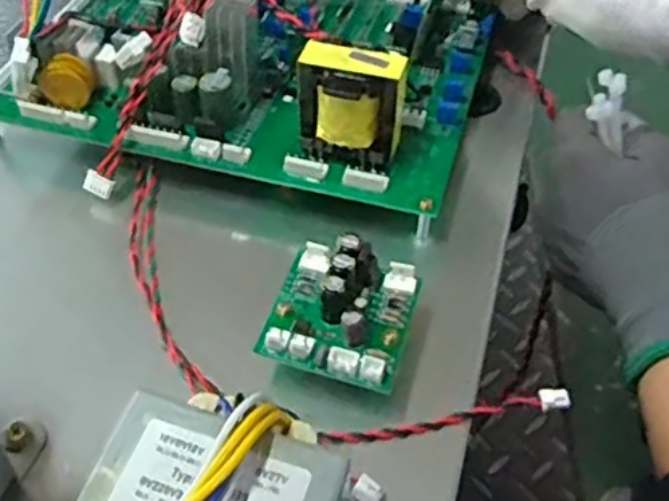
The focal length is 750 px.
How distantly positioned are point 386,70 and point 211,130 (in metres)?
0.09

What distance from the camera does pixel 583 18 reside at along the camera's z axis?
0.37m

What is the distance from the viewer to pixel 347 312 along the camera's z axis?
0.908ft

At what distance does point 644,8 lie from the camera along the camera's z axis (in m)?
0.34

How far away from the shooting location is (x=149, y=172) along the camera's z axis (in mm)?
363

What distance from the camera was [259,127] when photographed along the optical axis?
0.37 meters

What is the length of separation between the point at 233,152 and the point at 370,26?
14.1 centimetres

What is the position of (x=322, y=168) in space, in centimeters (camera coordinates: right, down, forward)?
(-0.6, -3.8, 34.2)

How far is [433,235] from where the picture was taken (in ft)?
1.14

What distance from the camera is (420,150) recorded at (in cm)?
35.9

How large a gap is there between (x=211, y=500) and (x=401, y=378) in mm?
114

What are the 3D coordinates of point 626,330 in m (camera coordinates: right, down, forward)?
(0.120, 0.032, 0.326)

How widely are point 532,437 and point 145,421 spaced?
59.9 centimetres

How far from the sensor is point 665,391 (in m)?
0.30

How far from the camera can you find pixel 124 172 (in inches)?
14.61

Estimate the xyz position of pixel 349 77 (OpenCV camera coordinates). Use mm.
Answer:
(6, -74, 315)

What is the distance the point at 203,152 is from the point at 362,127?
77 millimetres

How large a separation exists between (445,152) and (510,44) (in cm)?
12.7
